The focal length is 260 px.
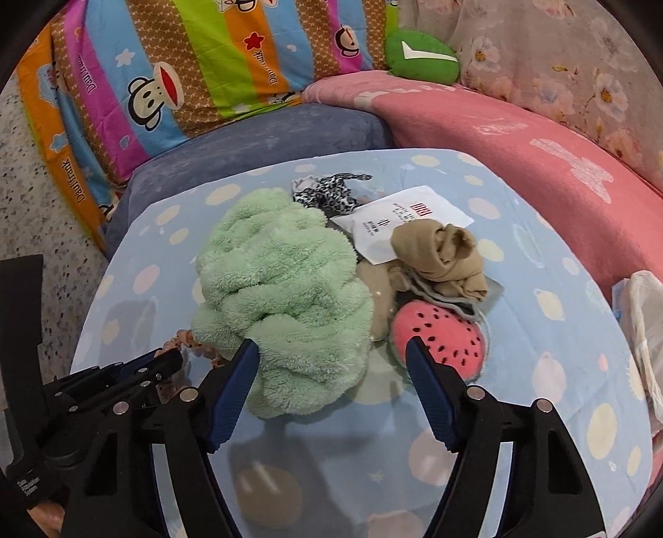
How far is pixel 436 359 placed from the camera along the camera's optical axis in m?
0.146

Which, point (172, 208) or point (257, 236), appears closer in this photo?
point (257, 236)

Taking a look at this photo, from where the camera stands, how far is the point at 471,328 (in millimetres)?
160

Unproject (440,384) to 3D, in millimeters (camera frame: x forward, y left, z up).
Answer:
(80, -38, -38)

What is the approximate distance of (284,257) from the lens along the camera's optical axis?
13.1 cm

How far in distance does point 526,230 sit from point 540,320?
0.138m

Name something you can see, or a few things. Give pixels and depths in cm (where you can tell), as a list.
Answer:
- pink blanket [539,157]: 31.6 cm
- light blue spotted sheet [561,351]
- bundled beige stocking [444,253]: 13.9 cm
- white paper packet [398,219]
- leopard-print scrunchie [327,193]: 21.6 cm
- green cloth [282,282]: 12.9 cm

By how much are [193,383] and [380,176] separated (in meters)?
0.342

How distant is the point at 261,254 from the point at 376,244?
3.69 inches

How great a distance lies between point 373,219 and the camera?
0.663 feet

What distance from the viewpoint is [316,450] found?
0.463 feet

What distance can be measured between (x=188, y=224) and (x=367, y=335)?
316mm

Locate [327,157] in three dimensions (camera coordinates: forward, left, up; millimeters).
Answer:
(407, 11, 208)

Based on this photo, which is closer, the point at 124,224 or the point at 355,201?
the point at 355,201

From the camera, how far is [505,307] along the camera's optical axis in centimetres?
19.2

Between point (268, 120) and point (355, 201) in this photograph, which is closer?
point (355, 201)

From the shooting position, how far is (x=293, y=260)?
0.431 ft

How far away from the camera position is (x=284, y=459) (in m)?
0.138
